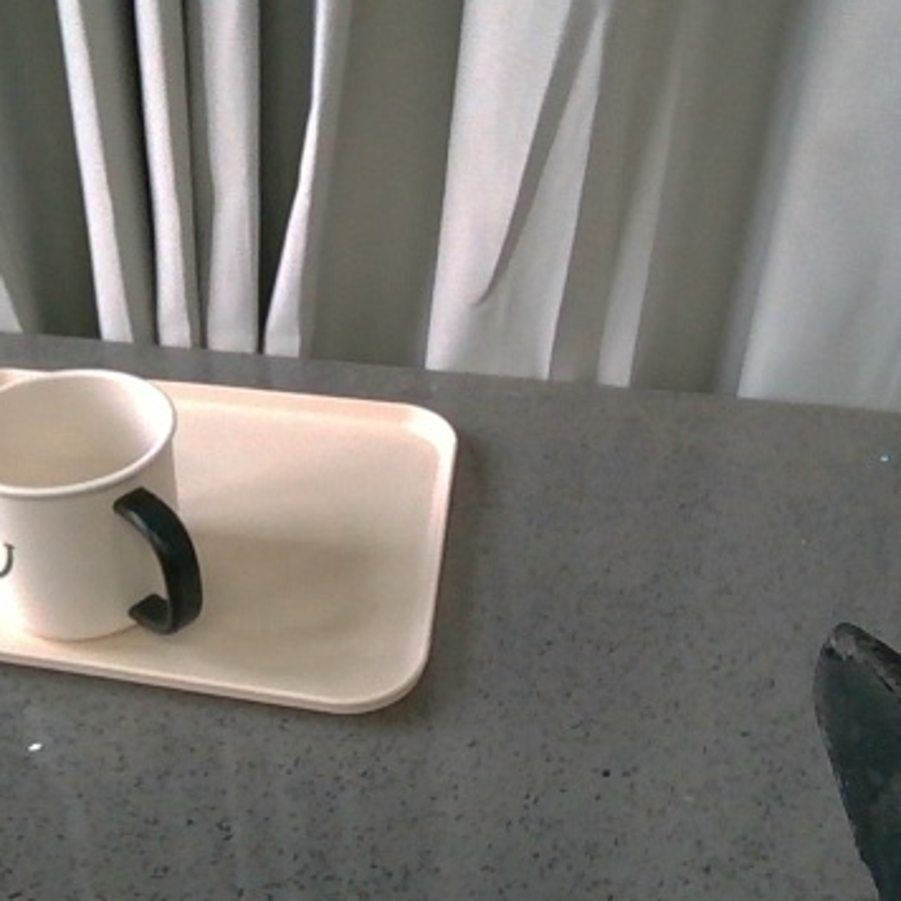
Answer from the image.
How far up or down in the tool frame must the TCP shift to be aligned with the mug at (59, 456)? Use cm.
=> down: 17.8
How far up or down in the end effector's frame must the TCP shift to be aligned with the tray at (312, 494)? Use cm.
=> down: 22.6
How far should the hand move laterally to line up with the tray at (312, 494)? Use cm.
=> left: 1.2
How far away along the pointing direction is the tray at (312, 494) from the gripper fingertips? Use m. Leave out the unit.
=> 0.363
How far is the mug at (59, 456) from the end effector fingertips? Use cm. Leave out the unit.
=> 39.0
